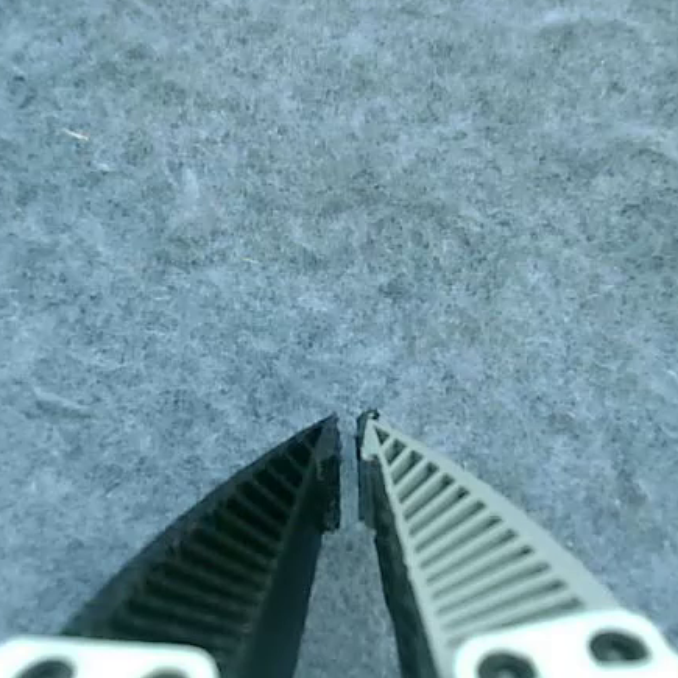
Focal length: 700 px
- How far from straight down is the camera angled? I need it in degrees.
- Around 7°.
